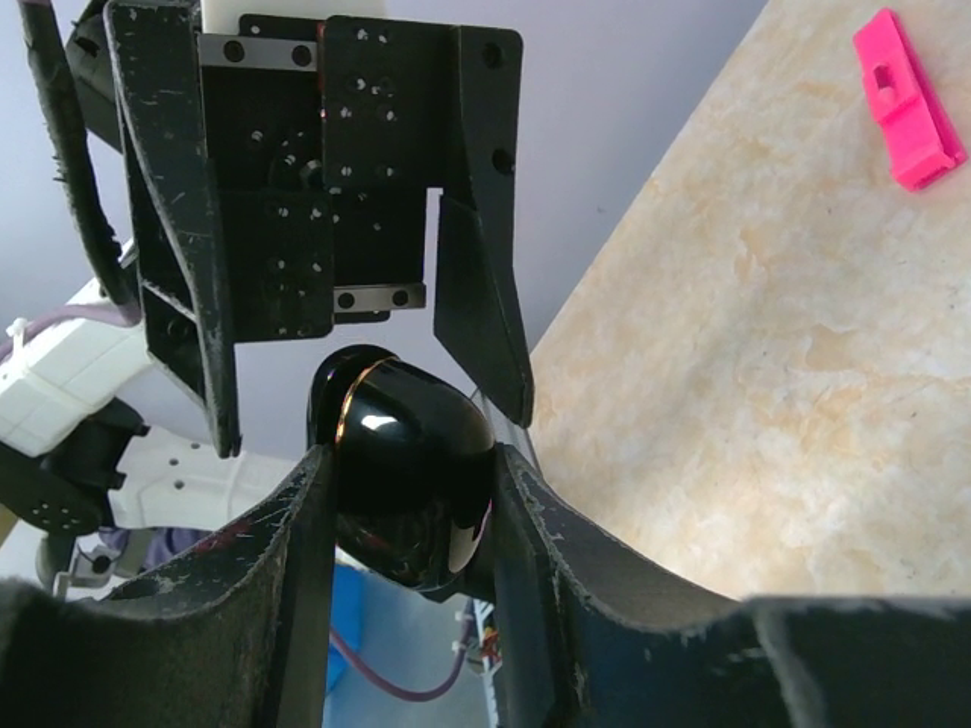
* **the pink clip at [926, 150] lateral position vs fingertips (centimeters; use signs: + is right):** 26.8
* **the pink clip distance along gripper axis (centimeters):** 23.3
